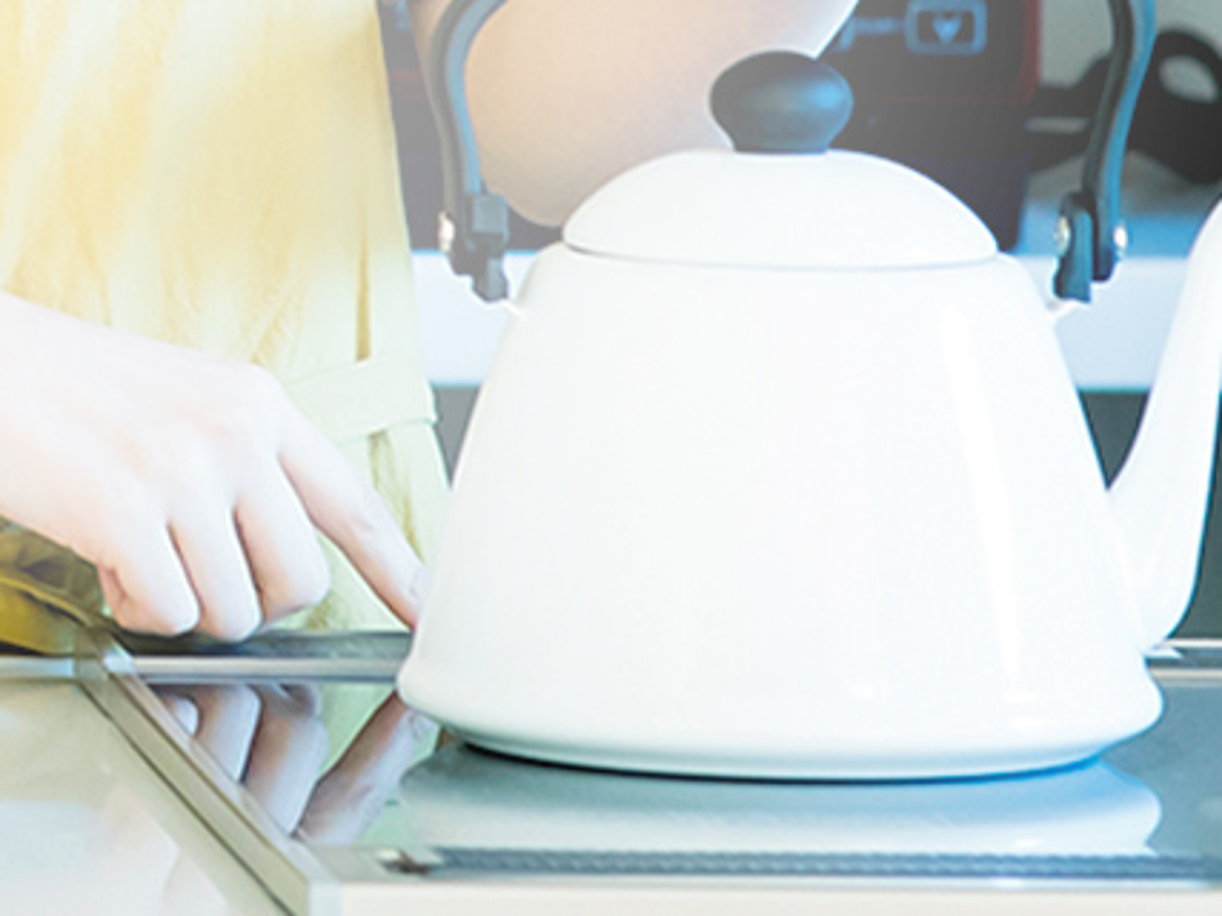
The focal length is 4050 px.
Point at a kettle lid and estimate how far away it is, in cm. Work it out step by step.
Pixel: (776, 190)
Edges: (605, 184), (988, 230)
Span in the image = sqrt((988 - 605)^2 + (230 - 184)^2) = 386 px
True span: about 8.6 cm
Depth = focal length * true span / span in the image = 4050 * 8.6 / 386 = 90.2 cm
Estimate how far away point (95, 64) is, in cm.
123.8
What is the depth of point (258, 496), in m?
1.10
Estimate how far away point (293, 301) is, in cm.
125.3
